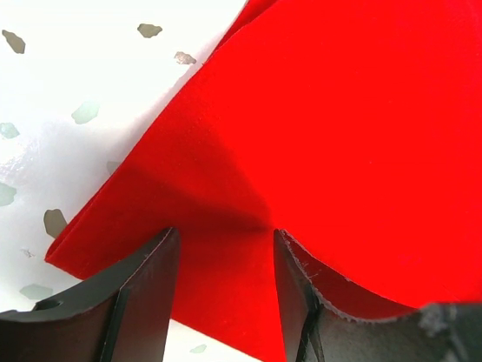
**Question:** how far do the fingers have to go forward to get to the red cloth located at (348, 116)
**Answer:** Approx. 5.8 cm.

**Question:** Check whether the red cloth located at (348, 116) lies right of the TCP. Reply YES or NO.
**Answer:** YES

